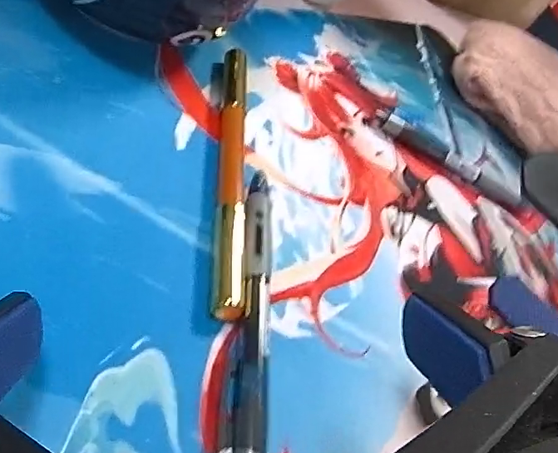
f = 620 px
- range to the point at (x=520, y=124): 44.5cm
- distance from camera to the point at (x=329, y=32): 38.4cm
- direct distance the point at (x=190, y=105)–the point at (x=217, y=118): 1.3cm
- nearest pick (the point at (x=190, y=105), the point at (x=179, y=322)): the point at (x=179, y=322)
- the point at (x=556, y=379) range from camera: 8.9cm
